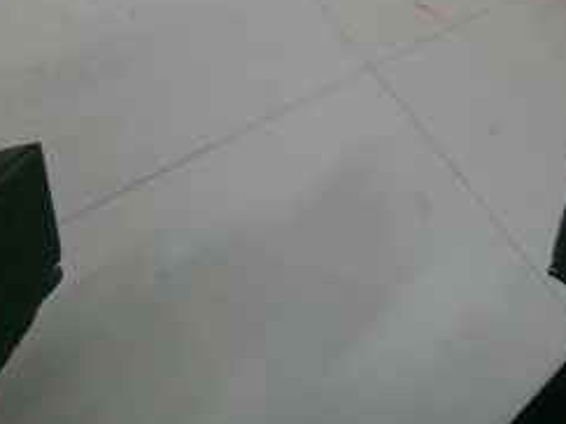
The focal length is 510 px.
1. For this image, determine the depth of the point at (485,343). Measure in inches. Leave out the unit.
5.7
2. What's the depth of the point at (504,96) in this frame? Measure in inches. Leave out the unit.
7.3
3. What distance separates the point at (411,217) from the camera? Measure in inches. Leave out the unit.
6.0
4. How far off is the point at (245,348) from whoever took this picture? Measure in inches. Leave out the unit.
4.9
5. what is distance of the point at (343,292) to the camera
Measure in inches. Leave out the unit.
5.4
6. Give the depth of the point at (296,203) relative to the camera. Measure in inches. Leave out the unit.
5.7
